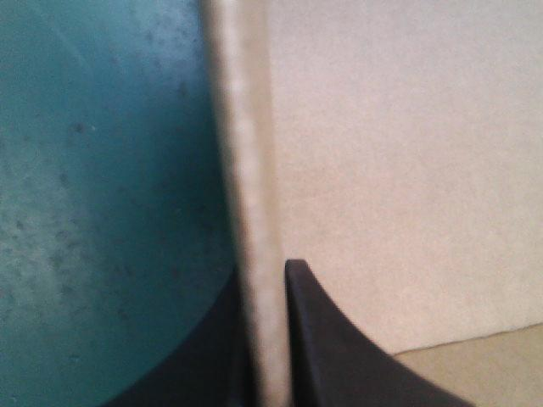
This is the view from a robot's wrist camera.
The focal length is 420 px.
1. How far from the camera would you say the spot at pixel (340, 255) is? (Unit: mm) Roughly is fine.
180 millimeters
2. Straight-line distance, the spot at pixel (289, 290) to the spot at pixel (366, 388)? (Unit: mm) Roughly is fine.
39 millimeters
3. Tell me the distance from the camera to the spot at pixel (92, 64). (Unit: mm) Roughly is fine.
155 millimeters
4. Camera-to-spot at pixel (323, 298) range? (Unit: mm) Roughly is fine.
93 millimeters
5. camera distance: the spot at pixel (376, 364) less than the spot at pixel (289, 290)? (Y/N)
Y
